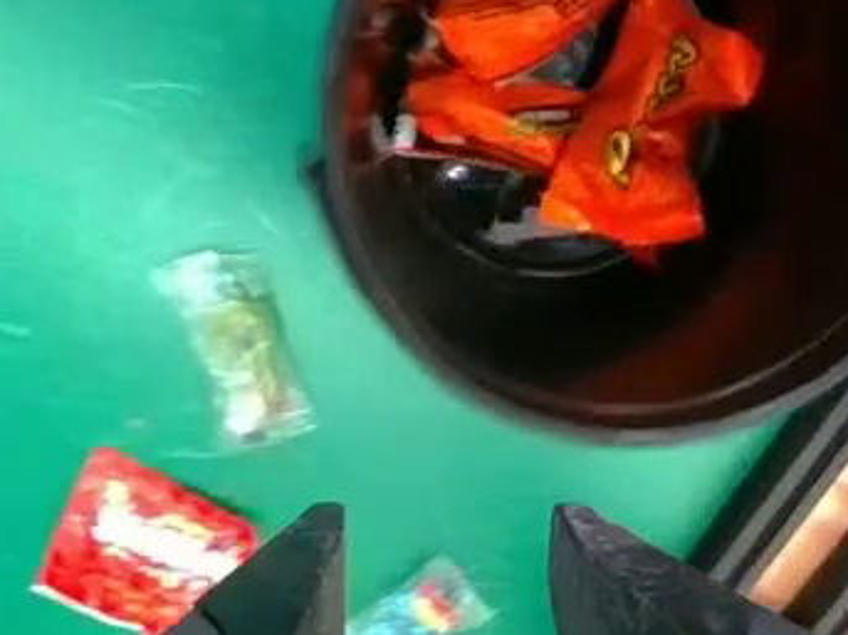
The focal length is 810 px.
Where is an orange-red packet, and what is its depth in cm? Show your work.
Location: (503, 23)
Edge pixels: (440, 37), (602, 16)
Size in pixels = sqrt((602 - 440)**2 + (37 - 16)**2) = 163 px
Actual size ~ 5.1 cm
Depth = focal length * actual size / size in pixels = 810 * 5.1 / 163 = 25.3 cm
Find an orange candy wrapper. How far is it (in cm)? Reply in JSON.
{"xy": [683, 72], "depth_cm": 24.2}
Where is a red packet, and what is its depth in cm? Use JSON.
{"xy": [152, 542], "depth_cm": 31.9}
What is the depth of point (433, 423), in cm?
31.0
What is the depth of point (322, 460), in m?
0.32
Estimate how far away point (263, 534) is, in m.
0.33
